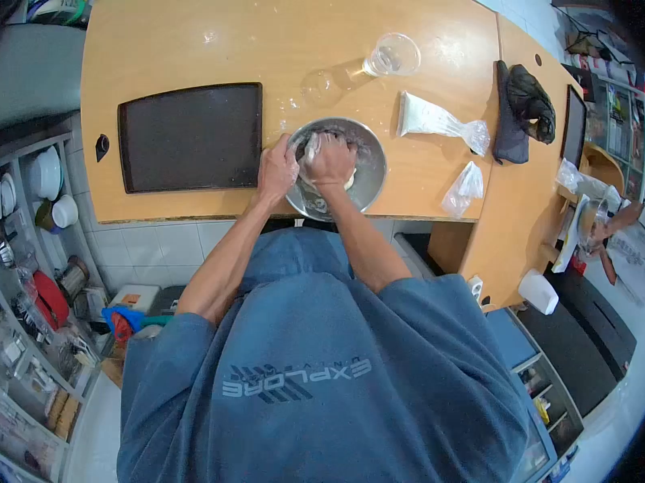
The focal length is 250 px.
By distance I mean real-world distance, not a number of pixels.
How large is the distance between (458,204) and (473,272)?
1.094 ft

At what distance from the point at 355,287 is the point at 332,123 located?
332 millimetres

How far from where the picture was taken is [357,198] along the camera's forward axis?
571 millimetres

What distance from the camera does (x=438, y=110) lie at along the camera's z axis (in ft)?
1.556

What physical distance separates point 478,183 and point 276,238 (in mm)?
569

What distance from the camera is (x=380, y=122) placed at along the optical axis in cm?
51.8

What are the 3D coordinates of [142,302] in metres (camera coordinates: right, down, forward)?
(-1.155, 0.399, 1.258)

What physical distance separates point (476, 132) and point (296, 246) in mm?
529

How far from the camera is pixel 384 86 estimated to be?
1.577 feet

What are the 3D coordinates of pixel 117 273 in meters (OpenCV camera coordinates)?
(-1.404, 0.220, 1.268)

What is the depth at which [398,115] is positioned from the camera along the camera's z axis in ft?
1.673

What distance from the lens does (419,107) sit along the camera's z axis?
18.28 inches

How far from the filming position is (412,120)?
485 millimetres

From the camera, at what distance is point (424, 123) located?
0.480m

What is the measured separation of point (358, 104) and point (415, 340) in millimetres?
486

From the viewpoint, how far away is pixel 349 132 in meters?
0.500

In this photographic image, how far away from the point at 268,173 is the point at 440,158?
1.469 ft

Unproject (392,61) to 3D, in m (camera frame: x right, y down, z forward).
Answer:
(0.158, -0.385, 0.414)
